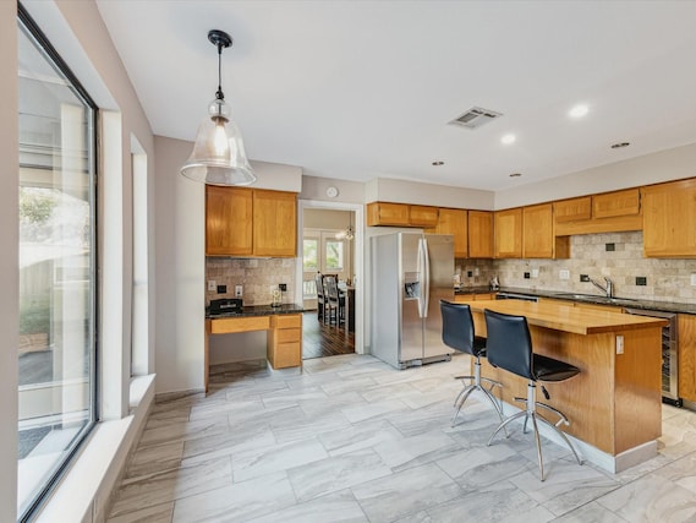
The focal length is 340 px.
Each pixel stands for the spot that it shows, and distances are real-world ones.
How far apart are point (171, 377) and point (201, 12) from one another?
3111 millimetres

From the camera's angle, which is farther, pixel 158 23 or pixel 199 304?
pixel 199 304

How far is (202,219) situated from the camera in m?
3.54

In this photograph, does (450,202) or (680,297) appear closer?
(680,297)

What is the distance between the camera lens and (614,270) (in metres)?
4.12

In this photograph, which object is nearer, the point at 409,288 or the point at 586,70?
the point at 586,70

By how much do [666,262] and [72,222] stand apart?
210 inches

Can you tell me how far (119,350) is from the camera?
2146mm

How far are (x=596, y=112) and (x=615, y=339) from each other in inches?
69.9

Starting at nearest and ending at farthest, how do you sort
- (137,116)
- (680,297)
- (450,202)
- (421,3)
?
(421,3), (137,116), (680,297), (450,202)

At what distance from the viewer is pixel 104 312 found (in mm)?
2140

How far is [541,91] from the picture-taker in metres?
2.28

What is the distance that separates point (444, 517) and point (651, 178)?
3.97 meters

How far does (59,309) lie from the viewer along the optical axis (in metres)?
1.67

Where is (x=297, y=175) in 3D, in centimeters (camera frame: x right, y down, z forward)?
(-62, -107, 421)

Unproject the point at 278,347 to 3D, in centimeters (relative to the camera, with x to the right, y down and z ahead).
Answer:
(-80, 100, 395)

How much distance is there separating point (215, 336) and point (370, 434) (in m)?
2.44

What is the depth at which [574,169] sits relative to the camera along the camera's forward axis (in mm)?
4192

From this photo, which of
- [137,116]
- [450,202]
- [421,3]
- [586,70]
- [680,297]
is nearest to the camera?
[421,3]

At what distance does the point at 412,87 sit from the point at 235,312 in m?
2.92

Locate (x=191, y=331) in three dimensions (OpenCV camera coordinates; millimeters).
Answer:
(-1578, 707, 3473)

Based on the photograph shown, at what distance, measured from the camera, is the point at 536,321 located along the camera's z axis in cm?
229

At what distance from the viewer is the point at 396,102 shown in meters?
2.52
